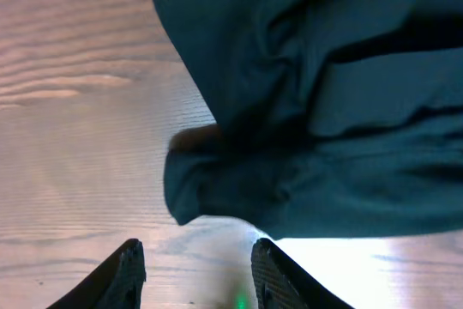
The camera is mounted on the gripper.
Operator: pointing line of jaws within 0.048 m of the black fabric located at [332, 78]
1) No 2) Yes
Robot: 1) No
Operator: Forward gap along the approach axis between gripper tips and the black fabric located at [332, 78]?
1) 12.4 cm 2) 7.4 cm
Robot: 1) 12.4 cm
